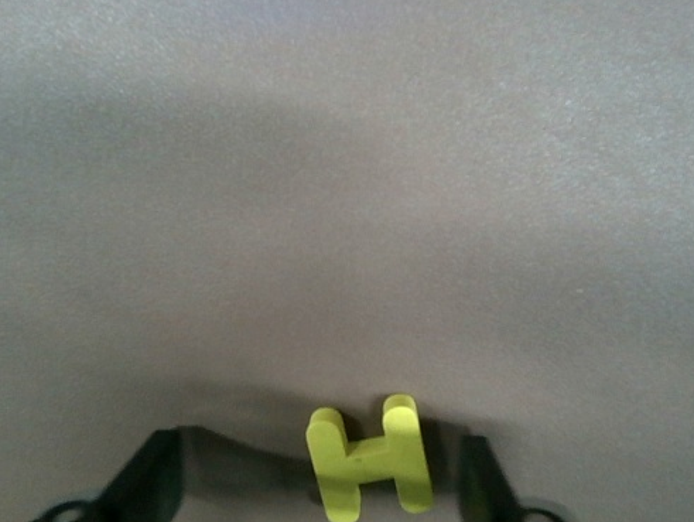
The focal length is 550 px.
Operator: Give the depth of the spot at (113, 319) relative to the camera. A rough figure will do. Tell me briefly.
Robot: From the viewpoint of this photo, the spot at (113, 319) is 0.14 metres away.
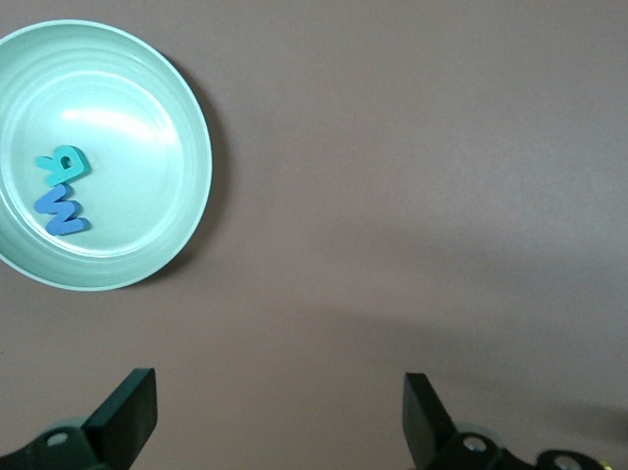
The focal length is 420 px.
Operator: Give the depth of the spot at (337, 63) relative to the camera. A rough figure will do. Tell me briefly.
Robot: From the viewpoint of this photo, the spot at (337, 63) is 0.32 metres away.
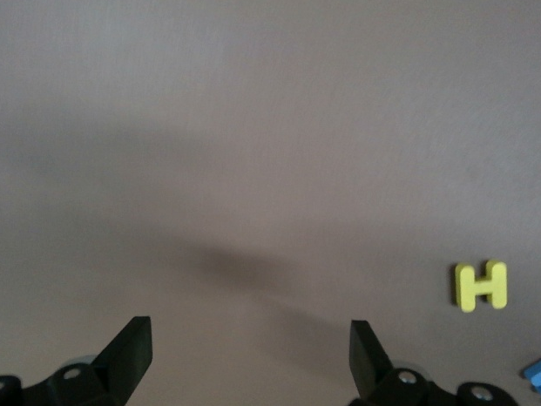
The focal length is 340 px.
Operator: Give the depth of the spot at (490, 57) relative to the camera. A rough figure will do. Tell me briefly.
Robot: From the viewpoint of this photo, the spot at (490, 57) is 0.20 metres away.
